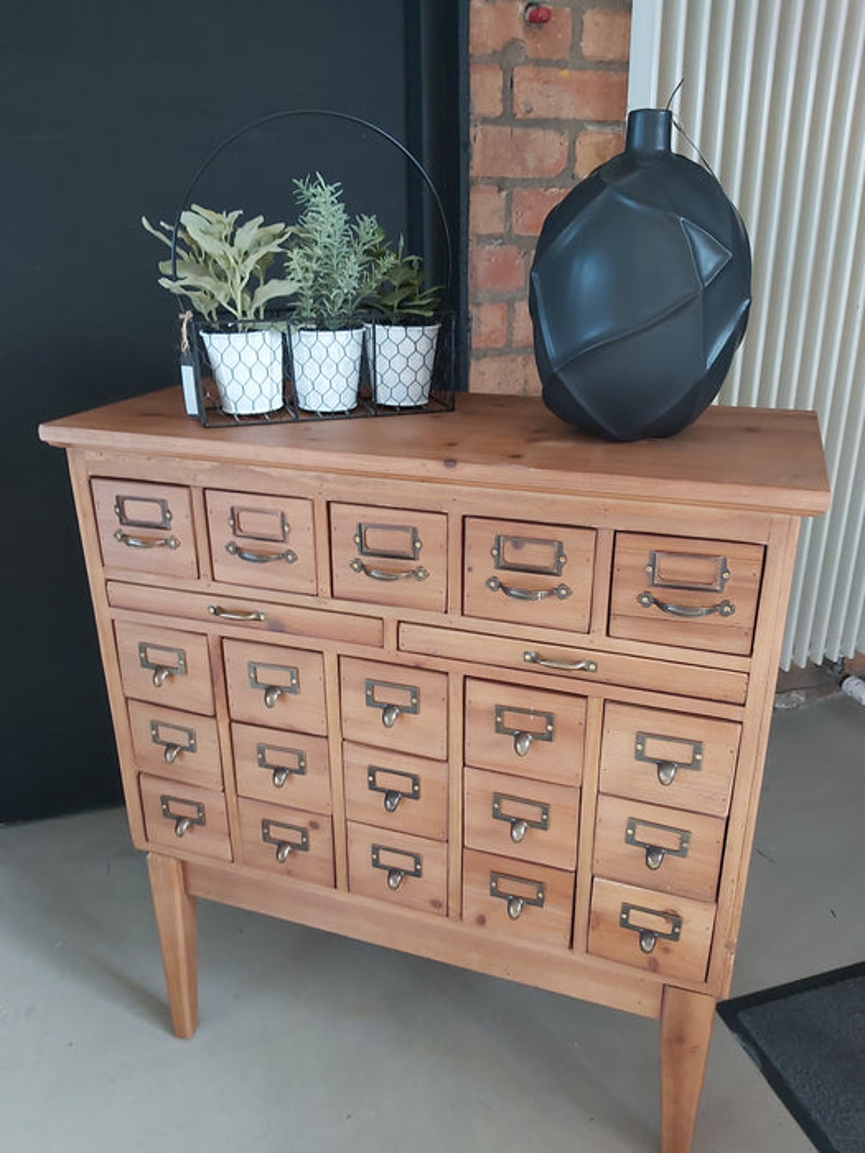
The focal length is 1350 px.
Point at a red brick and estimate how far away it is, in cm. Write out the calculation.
Location: (569, 94)
Opposite edges: (514, 91), (626, 98)
Size in pixels = sqrt((626 - 514)^2 + (98 - 91)^2) = 112 px
Physical size ≈ 17.3 cm
Depth = focal length * physical size / size in pixels = 1350 * 17.3 / 112 = 208.5 cm
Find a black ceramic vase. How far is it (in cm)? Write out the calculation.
Location: (638, 290)
Opposite edges: (618, 438), (664, 112)
Size in pixels = sqrt((664 - 618)^2 + (438 - 112)^2) = 329 px
Physical size ≈ 35.5 cm
Depth = focal length * physical size / size in pixels = 1350 * 35.5 / 329 = 145.7 cm
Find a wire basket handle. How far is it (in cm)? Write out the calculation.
Location: (310, 112)
Opposite edges: (198, 168), (429, 175)
Size in pixels = sqrt((429 - 198)^2 + (175 - 168)^2) = 231 px
Physical size ≈ 28.6 cm
Depth = focal length * physical size / size in pixels = 1350 * 28.6 / 231 = 167.1 cm
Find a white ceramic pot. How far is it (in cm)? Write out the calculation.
Location: (246, 369)
Opposite edges: (233, 333), (261, 412)
Size in pixels = sqrt((261 - 233)^2 + (412 - 333)^2) = 84 px
Physical size ≈ 10.0 cm
Depth = focal length * physical size / size in pixels = 1350 * 10.0 / 84 = 160.7 cm
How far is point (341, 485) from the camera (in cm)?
150.6
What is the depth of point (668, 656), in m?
1.44
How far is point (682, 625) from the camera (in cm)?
142.0
